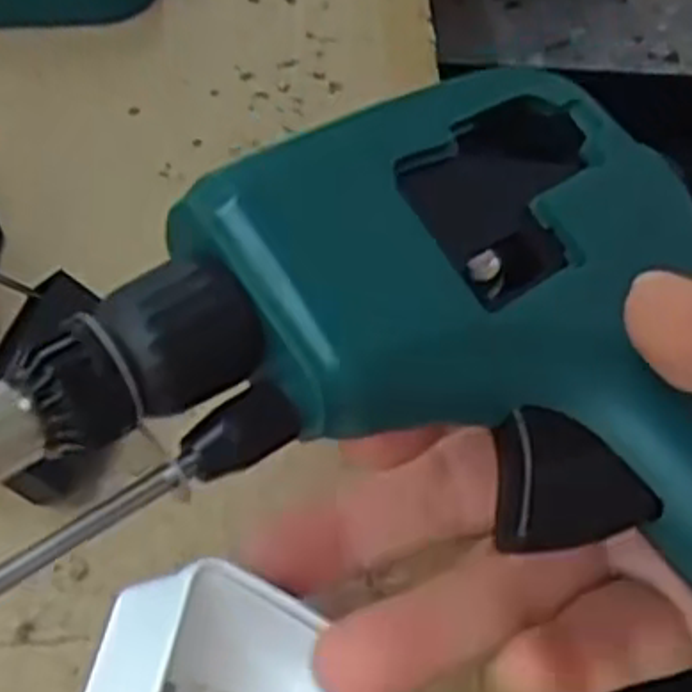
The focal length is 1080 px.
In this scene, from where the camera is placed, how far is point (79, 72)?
0.351 meters

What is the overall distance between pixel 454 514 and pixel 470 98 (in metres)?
0.081

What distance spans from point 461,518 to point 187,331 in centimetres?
8.0

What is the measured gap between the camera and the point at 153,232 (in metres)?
0.312

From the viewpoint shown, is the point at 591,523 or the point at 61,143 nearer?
the point at 591,523

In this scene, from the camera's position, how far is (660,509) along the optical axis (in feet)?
0.603

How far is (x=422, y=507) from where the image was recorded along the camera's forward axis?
216 millimetres

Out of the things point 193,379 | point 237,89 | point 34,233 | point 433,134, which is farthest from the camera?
point 237,89

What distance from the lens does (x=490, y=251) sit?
189 mm

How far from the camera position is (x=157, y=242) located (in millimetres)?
309

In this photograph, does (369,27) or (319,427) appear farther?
(369,27)

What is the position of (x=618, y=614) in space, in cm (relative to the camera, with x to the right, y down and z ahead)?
(5.0, 4.9, 20.2)

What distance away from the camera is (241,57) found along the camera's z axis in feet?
1.159

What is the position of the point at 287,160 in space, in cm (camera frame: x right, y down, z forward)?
(-1.0, -3.1, 17.8)

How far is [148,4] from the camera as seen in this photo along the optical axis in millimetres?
368

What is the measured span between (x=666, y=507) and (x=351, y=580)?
0.066 m

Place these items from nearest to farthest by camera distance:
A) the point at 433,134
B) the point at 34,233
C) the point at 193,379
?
the point at 193,379
the point at 433,134
the point at 34,233

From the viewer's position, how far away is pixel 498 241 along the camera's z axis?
19.0 cm

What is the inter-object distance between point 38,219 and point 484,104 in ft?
0.548

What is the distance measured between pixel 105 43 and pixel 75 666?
213 mm

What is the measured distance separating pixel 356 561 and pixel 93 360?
82 mm

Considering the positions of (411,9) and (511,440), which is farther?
(411,9)

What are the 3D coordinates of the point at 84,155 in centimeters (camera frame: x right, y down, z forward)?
(-8.1, -5.9, 33.1)
